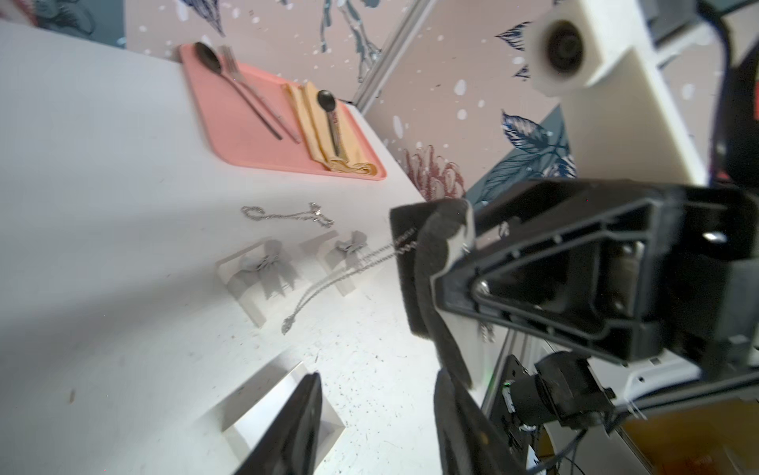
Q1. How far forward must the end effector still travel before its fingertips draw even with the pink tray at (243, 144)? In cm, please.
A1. approx. 37.5 centimeters

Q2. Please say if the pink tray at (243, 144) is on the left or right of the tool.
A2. left

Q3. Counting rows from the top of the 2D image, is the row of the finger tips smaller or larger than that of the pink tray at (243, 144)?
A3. larger

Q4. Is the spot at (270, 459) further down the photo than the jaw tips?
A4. yes

